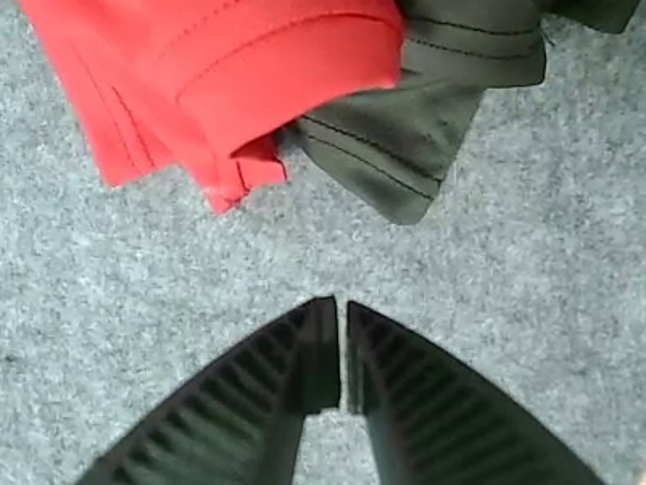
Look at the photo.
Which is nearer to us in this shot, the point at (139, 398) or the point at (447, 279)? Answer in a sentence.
From the camera's viewpoint, the closer of the point at (139, 398) and the point at (447, 279) is the point at (447, 279).
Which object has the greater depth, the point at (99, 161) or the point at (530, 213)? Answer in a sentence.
Depth comparison of the point at (99, 161) and the point at (530, 213): the farther is the point at (99, 161).
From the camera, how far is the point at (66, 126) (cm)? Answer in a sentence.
From where the picture was taken, the point at (66, 126) is about 26.5 cm away.
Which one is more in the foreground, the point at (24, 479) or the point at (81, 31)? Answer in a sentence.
When the point at (24, 479) and the point at (81, 31) are compared by distance to the camera, the closer is the point at (81, 31).
